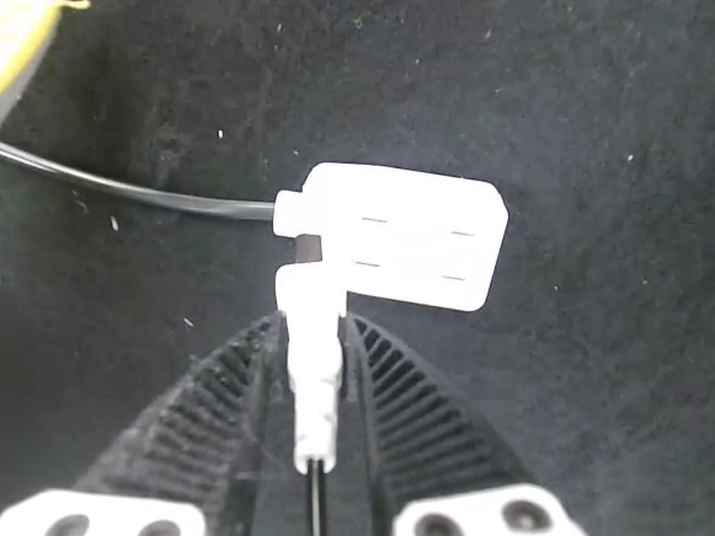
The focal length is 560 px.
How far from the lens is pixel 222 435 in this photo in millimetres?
90

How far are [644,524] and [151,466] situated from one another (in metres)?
0.182

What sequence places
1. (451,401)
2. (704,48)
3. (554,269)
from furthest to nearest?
(554,269)
(704,48)
(451,401)

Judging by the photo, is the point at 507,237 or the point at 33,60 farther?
the point at 507,237

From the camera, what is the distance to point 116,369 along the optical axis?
17.6 cm

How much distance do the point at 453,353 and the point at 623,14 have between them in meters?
0.099

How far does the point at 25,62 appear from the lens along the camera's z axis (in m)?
0.101

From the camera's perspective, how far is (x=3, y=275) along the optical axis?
162 millimetres

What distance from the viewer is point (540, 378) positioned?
6.79 inches

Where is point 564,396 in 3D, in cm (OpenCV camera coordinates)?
(6.4, 4.0, 17.5)

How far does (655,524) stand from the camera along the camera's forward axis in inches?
7.75

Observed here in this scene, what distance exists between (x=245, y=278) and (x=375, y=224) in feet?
0.150

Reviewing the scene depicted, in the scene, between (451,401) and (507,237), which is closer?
(451,401)

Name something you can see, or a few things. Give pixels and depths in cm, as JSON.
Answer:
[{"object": "white outlet socket", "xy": [403, 248], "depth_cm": 13.9}, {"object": "white two-prong plug", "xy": [314, 353], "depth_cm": 12.2}]

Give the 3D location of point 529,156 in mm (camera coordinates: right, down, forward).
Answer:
(44, -29, 144)

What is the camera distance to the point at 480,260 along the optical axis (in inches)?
5.45

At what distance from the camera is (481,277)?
0.141 metres

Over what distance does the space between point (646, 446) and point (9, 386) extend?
0.206 metres
